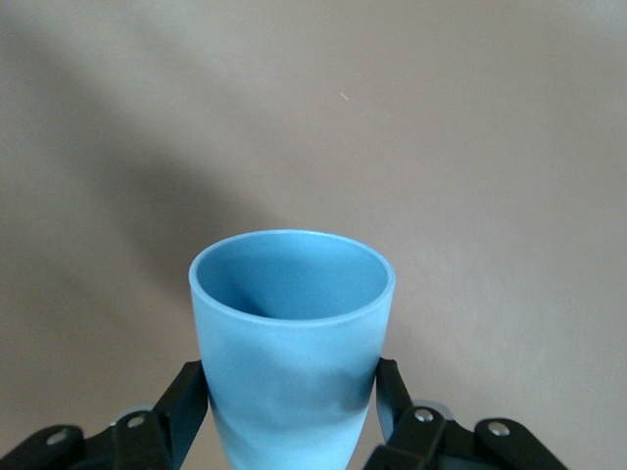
From where the picture was taken, the surface at (389, 325) is about 0.34 m away.
From the viewpoint of this photo, the surface at (424, 378) is 0.34 m away.
As the crow flies, the surface at (492, 70) to the surface at (424, 378) is 0.28 m.
The scene depth at the surface at (12, 187) is 0.34 m.
